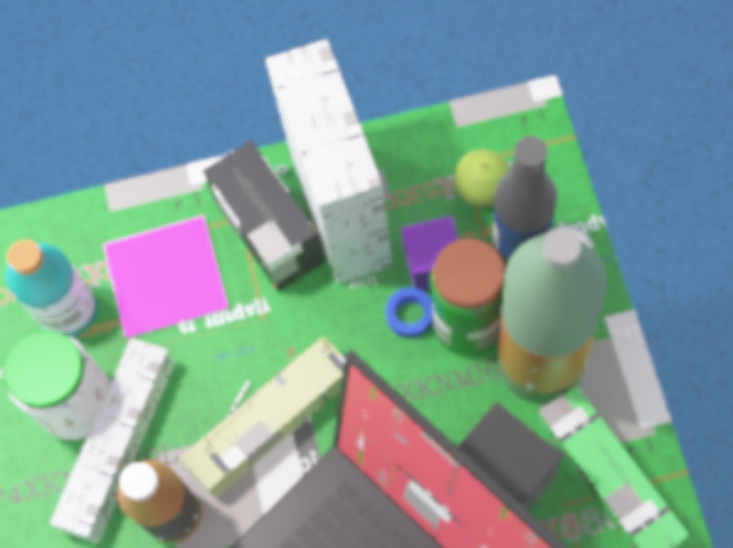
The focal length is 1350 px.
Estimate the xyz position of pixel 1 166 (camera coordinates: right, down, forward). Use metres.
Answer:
(-0.678, -0.199, 2.562)

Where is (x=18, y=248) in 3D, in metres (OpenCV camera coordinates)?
(-0.326, -0.024, 1.293)

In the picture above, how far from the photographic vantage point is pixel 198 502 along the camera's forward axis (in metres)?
1.33

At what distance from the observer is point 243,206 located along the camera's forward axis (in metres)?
1.37

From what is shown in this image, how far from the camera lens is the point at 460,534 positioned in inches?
48.73

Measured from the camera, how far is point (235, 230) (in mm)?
1440

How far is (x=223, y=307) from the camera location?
1.42m

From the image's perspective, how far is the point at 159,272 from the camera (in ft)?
4.71

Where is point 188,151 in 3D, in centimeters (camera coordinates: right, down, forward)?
(-33.0, -22.7, 254.8)

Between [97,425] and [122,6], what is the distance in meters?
1.51

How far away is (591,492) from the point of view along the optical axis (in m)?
1.32

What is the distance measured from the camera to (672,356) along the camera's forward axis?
2.34 m

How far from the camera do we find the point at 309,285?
56.01 inches
